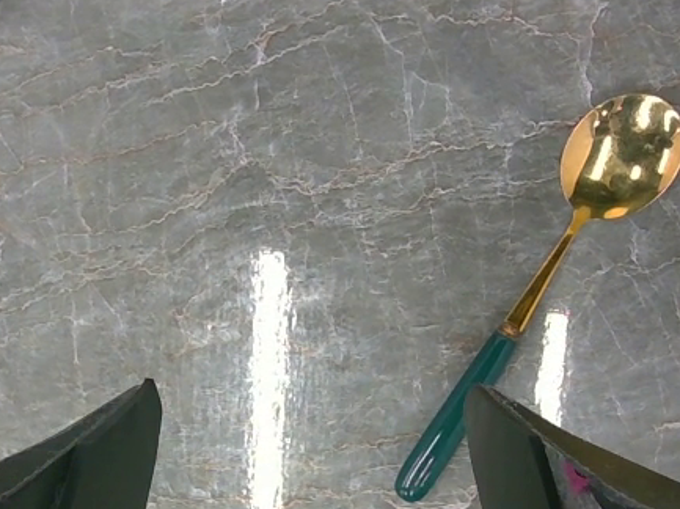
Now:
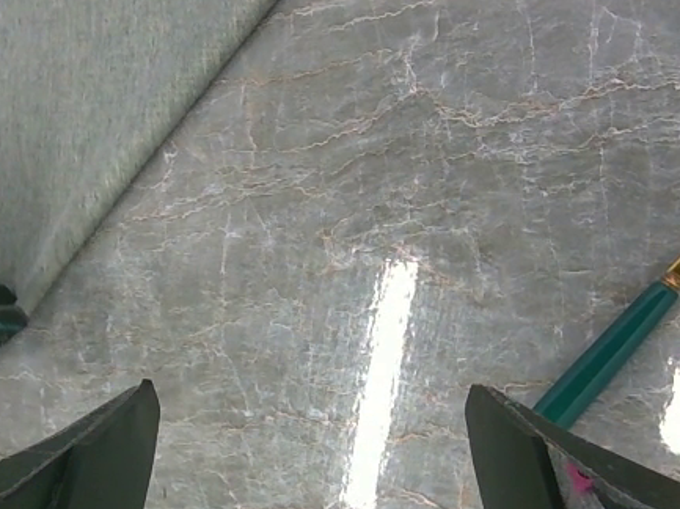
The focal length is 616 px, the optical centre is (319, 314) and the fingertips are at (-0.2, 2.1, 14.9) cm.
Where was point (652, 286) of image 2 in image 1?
[494, 334]
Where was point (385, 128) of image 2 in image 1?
[221, 201]
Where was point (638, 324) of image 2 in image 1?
[488, 370]
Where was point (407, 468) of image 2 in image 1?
out of view
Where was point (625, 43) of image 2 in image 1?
[437, 106]
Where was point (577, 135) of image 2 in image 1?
[406, 197]
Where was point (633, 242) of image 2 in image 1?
[471, 294]
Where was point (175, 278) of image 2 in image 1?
[25, 374]
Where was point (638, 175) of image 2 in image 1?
[466, 231]
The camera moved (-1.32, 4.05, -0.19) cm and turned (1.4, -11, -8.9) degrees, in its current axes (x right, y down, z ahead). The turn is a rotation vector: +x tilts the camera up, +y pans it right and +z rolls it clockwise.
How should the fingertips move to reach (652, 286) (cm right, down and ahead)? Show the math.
In image 1: (494, 334)
Lens distortion: small
With the camera's turn undone = (494, 334) rotated by (-1.4, 11, 8.9) degrees = (624, 390)
Disparity in y = 390 - 286 = 104 px
Pixels from centre = 390 - 314 = 76 px
Depth = (focal length * move down - pixels from centre * move ahead) / disparity = (616 * 4.05 - 76 * (-0.19)) / 104 = (2494.8 - (-14.44)) / 104 = 2509.24 / 104 = 24.1 cm
Right of the camera = (x - centre x) * depth / focal length = (652 - 319) * 24.1 / 616 = 13.0 cm
Down from the camera = (y - centre y) * depth / focal length = (286 - 314) * 24.1 / 616 = -1.1 cm
From the fingertips = (right, down, depth) - fingertips = (13.0, -1.1, 24.1) - (-0.2, 2.1, 14.9) = (13.2, -3.2, 9.2) cm
Between the fingers? no
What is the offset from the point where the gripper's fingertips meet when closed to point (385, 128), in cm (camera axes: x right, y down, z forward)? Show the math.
In image 1: (221, 201)
Lens distortion: small
With the camera's turn undone = (221, 201) rotated by (-1.4, 11, 8.9) degrees = (357, 213)
Disparity in y = 213 - 128 = 85 px
Pixels from centre = 213 - 314 = -101 px
Depth = (focal length * move down - pixels from centre * move ahead) / disparity = (616 * 4.05 - (-101) * (-0.19)) / 85 = (2494.8 - 19.19) / 85 = 2475.61 / 85 = 29.1 cm
Right of the camera = (x - centre x) * depth / focal length = (385 - 319) * 29.1 / 616 = 3.1 cm
Down from the camera = (y - centre y) * depth / focal length = (128 - 314) * 29.1 / 616 = -8.8 cm
From the fingertips = (right, down, depth) - fingertips = (3.1, -8.8, 29.1) - (-0.2, 2.1, 14.9) = (3.3, -10.9, 14.2) cm
Between the fingers? no
